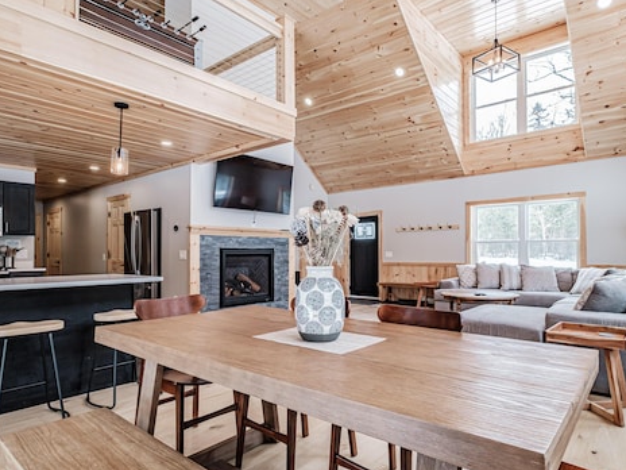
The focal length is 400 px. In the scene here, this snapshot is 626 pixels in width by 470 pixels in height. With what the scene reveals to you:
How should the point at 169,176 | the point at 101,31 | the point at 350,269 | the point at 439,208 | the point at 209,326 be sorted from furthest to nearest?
the point at 350,269
the point at 439,208
the point at 169,176
the point at 101,31
the point at 209,326

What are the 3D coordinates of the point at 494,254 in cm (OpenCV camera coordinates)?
(334, 36, 717)

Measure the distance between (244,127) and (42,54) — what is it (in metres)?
1.59

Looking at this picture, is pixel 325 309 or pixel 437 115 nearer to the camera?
pixel 325 309

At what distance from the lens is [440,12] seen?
5.74 meters

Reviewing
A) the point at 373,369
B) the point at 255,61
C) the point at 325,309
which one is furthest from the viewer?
the point at 255,61

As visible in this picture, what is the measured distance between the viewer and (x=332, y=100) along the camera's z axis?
692cm

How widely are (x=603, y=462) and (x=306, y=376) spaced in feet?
6.70

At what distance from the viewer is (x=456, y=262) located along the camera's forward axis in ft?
24.8

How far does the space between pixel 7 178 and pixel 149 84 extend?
412 cm

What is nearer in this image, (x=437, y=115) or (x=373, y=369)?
(x=373, y=369)

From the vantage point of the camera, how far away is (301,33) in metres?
5.95

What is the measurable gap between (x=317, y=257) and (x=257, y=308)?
3.06 ft

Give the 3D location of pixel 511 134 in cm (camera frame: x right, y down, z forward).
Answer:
(344, -173, 676)

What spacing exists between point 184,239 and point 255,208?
1.18 meters

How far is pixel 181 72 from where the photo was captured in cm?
332

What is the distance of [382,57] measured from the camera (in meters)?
5.88

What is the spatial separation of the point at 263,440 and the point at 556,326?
7.61 ft

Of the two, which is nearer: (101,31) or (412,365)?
(412,365)

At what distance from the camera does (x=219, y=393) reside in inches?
129

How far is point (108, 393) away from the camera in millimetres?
3400

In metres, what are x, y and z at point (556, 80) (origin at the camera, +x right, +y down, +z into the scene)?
(3.94, -2.49, 6.30)

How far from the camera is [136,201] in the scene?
6.77 m
